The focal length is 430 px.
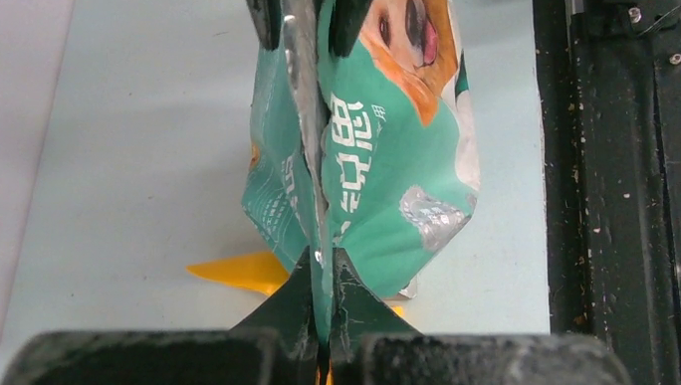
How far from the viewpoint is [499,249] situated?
0.402 meters

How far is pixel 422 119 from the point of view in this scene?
20.3cm

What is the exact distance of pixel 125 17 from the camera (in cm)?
67.0

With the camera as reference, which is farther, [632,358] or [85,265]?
[85,265]

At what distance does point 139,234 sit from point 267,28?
505mm

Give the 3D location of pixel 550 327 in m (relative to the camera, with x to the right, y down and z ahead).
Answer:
(0.183, 0.119, 0.373)

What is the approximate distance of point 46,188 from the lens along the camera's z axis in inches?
25.01

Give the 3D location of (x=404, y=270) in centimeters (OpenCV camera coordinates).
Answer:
(3.0, 3.6, 19.9)

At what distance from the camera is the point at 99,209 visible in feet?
1.928

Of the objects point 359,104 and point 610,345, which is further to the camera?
point 610,345

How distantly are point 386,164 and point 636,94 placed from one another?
33.5cm

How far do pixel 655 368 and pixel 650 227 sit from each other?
0.369 feet

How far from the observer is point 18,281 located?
1.995 feet

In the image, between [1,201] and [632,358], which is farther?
[1,201]

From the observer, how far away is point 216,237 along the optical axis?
0.509 meters

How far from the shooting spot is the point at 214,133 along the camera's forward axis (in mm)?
550

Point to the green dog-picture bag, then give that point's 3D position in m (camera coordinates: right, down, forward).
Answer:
[384,161], at (0.018, -0.012, 0.174)

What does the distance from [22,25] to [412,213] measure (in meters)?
0.736
